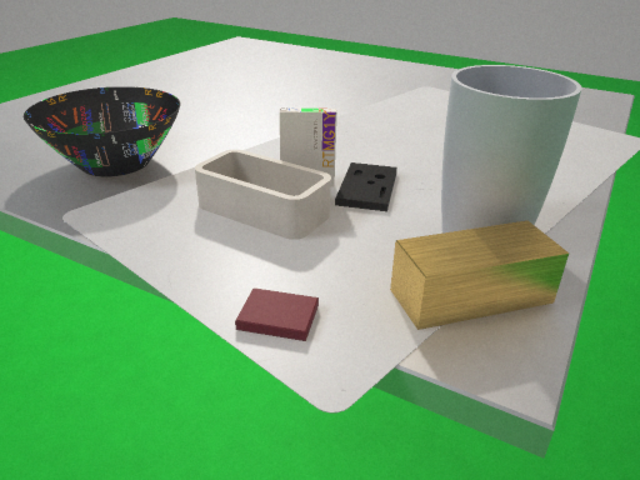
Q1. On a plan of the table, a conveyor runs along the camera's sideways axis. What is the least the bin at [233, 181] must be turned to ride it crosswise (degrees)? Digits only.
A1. 59

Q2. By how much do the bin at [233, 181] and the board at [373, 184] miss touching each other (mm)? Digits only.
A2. 15

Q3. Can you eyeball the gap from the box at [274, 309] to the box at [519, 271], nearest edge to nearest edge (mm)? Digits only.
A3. 61

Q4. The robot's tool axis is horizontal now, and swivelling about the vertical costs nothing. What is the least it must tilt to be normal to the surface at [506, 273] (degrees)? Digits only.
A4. 0

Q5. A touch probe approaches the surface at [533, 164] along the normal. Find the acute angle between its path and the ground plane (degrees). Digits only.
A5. 3

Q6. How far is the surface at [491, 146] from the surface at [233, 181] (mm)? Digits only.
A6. 229

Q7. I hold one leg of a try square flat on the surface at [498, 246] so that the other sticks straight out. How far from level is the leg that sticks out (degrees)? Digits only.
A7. 90

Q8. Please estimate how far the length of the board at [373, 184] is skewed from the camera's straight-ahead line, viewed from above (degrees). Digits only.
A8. 12

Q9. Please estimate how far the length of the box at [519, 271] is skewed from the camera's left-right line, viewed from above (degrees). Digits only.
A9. 17

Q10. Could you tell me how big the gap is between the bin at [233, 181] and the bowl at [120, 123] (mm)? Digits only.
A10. 70

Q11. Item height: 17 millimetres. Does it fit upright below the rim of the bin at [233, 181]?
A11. Yes.

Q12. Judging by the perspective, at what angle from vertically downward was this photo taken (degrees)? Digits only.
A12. 58

